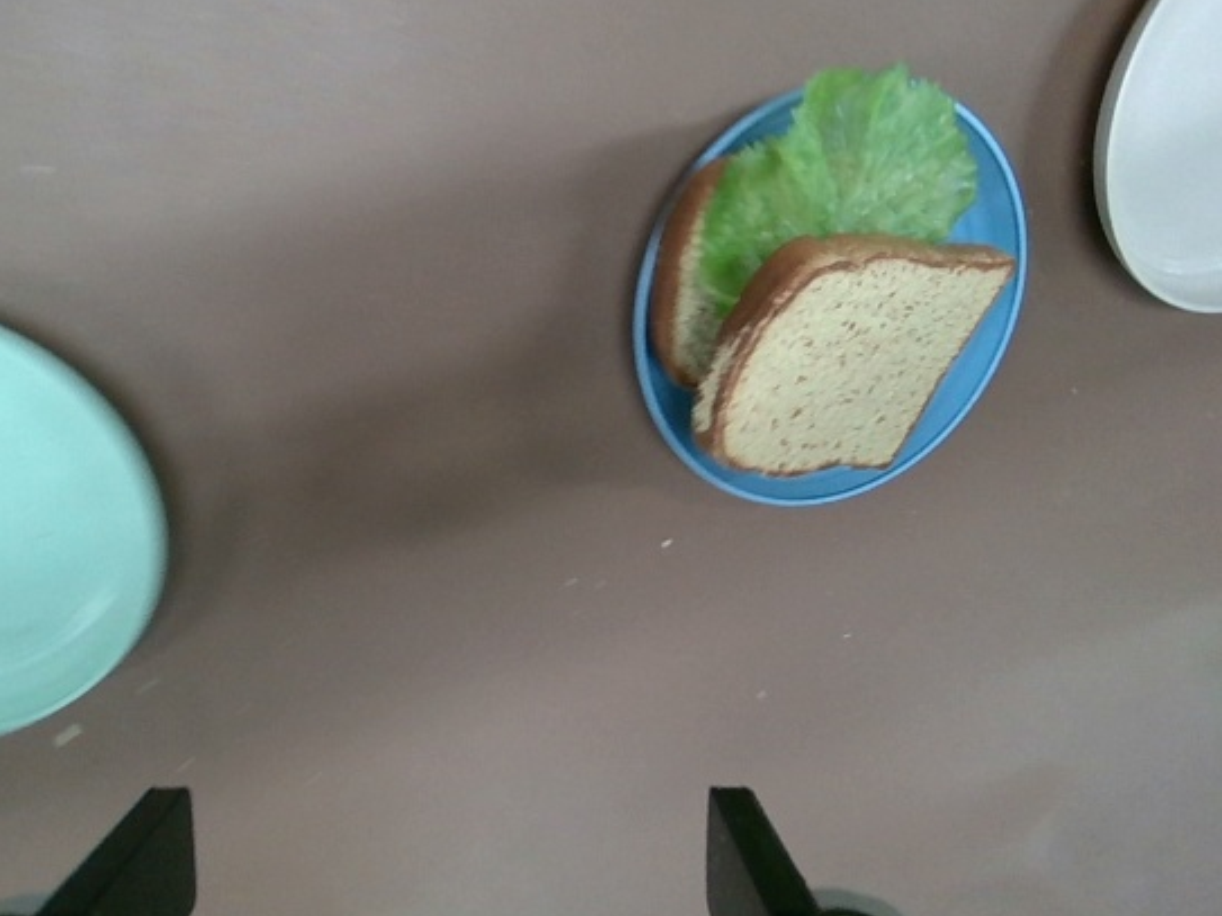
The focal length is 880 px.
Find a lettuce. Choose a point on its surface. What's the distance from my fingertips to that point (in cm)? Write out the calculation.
Where the fingertips would meet: at (454, 804), depth ~ 16.4 cm
Lettuce: at (874, 160), depth ~ 35.5 cm
Forward = object depth - fingertip depth = 35.5 - 16.4 = 19.1 cm
Right of the fingertips ~ 16.0 cm
Down from the fingertips ~ -19.1 cm
Straight-line distance = sqrt(forward**2 + right**2 + down**2) = sqrt(19.1**2 + 16.0**2 + (-19.1)**2) = 31.4 cm
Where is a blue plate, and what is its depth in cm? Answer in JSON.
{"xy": [993, 219], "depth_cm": 41.4}
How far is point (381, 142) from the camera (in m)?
0.354
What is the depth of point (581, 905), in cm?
55.4
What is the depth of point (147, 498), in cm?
36.7
